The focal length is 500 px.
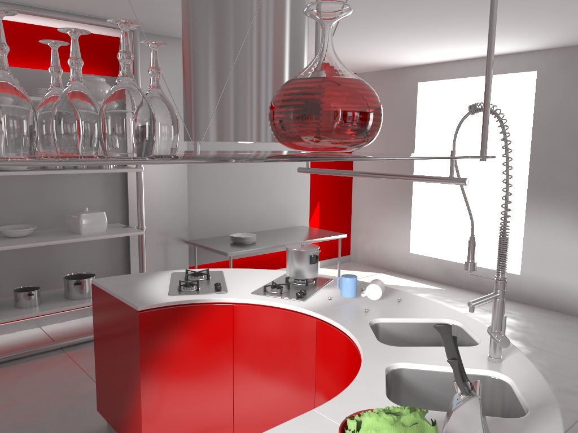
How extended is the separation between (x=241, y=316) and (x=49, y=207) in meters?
2.45

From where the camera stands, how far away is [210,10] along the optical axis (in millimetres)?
2281

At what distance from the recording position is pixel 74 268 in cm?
432

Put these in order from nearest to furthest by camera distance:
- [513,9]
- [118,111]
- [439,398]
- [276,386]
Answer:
[118,111] → [439,398] → [276,386] → [513,9]

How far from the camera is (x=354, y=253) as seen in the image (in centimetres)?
707

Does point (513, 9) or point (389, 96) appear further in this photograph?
point (389, 96)

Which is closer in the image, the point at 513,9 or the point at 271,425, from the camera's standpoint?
the point at 271,425

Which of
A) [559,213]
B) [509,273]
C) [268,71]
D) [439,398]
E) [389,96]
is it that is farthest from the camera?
[389,96]

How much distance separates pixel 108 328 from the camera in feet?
8.71

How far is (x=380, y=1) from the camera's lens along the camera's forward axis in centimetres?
336

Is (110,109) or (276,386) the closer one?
(110,109)

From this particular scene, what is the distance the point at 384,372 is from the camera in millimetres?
1697

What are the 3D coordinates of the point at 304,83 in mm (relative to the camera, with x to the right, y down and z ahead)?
(27, -229, 861)

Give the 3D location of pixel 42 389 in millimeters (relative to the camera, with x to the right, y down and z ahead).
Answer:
(-1644, 1155, 3340)

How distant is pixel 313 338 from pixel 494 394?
0.84m

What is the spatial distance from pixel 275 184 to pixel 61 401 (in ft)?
10.5

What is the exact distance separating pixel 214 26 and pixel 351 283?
4.50 feet

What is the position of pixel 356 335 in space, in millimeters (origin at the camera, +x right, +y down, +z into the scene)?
(274, 482, 2030)

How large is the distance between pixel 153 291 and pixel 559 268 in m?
4.17

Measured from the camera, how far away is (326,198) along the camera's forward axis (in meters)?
6.67

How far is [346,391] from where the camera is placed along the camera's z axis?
5.13 ft

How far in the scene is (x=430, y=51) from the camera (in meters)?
5.10

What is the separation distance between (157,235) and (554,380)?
348cm
